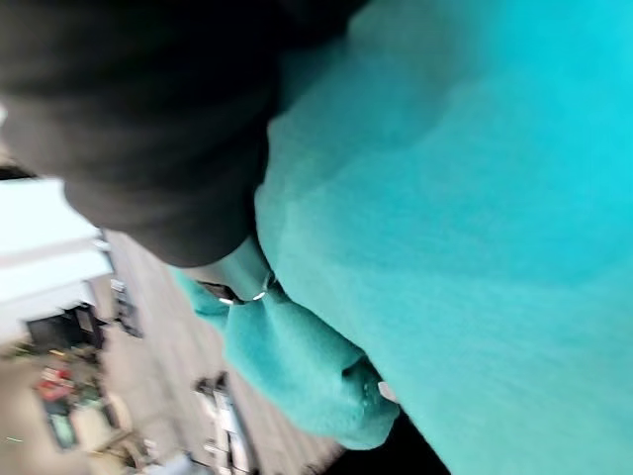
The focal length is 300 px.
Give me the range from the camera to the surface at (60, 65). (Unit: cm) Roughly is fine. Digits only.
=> 4
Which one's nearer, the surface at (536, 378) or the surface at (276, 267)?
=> surface at (536, 378)
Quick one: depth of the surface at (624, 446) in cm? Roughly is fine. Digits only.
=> 4
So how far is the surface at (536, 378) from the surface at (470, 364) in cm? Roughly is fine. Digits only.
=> 1
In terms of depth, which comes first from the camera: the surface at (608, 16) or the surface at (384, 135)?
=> surface at (608, 16)
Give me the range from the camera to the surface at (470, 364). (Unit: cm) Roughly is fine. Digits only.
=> 5
